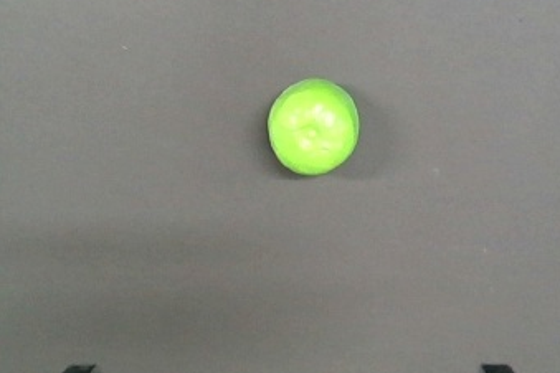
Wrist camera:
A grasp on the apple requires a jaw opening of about 7.4 cm.
